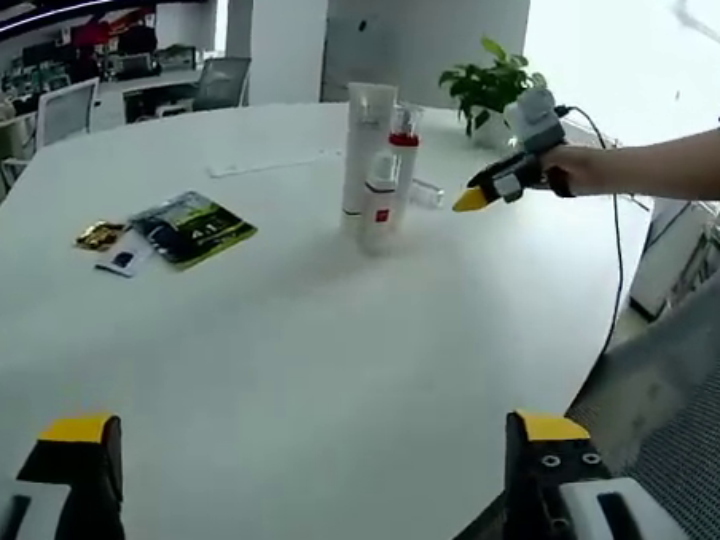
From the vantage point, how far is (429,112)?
1340mm

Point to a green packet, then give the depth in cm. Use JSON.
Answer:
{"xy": [193, 228], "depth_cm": 37.6}

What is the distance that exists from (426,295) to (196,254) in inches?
10.01

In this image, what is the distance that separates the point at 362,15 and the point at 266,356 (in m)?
3.78

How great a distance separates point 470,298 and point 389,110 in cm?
22.3

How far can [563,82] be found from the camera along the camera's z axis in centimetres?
182.8

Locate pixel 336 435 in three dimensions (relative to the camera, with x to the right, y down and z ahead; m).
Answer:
(-0.013, 0.115, 0.214)

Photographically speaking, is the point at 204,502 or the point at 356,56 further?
the point at 356,56

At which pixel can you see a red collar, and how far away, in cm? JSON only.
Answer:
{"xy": [403, 139], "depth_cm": 37.3}

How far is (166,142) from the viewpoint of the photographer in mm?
644

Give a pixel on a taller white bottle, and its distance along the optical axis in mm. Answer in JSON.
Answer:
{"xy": [367, 145], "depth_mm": 352}

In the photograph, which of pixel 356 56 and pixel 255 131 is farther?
pixel 356 56

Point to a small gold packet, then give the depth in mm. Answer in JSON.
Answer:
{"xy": [99, 234], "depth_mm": 340}

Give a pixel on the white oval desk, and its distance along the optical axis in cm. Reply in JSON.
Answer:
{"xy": [277, 363], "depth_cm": 25.3}

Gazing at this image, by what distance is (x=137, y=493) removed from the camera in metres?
0.14

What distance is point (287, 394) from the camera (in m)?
0.23

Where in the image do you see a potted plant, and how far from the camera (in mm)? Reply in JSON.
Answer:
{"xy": [488, 85], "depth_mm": 887}

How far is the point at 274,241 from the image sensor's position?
1.264ft

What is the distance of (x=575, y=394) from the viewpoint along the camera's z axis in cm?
26.7

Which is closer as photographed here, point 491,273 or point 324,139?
point 491,273

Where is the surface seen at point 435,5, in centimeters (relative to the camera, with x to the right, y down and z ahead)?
(76.1, -230.3, 224.4)

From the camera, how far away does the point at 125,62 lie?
2281mm

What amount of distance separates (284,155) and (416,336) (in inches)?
18.80
